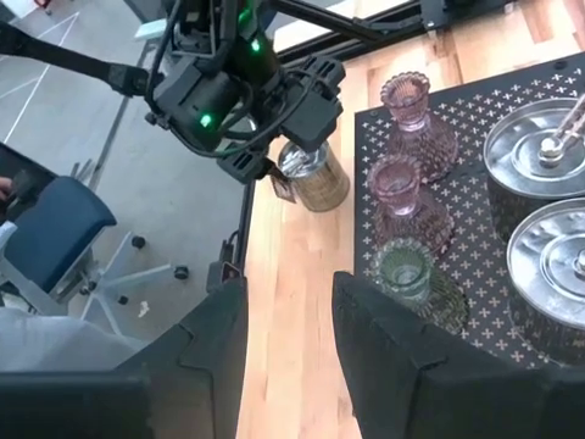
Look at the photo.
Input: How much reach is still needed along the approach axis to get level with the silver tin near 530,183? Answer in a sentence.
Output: The along-axis distance from the fingertips to the silver tin near 530,183 works out to 6 in.
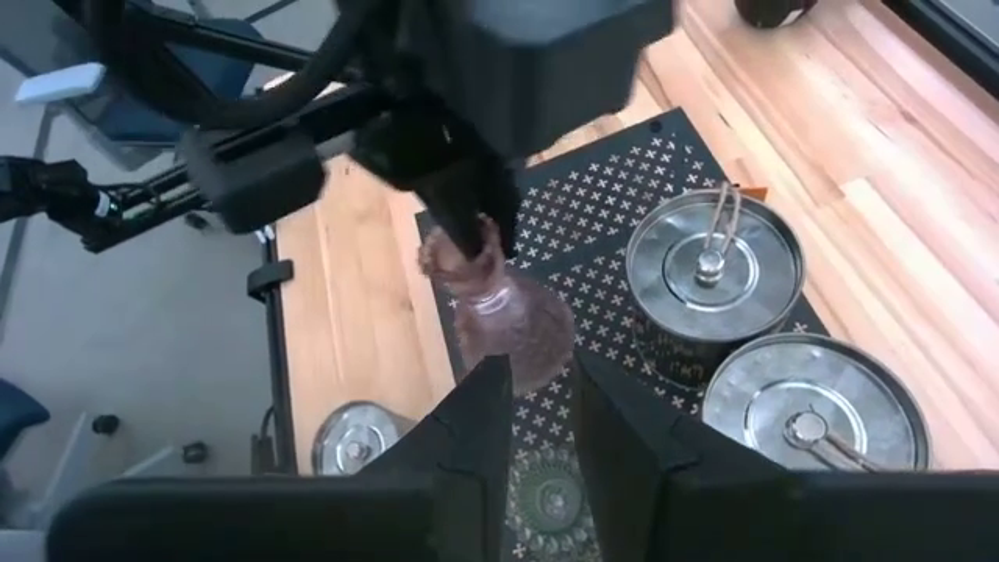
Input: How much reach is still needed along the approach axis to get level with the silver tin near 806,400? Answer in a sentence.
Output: The along-axis distance from the fingertips to the silver tin near 806,400 works out to 3 in.
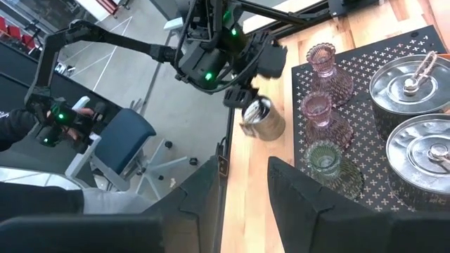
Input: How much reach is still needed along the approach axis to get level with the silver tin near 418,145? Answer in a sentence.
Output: The along-axis distance from the fingertips to the silver tin near 418,145 works out to 4 in.
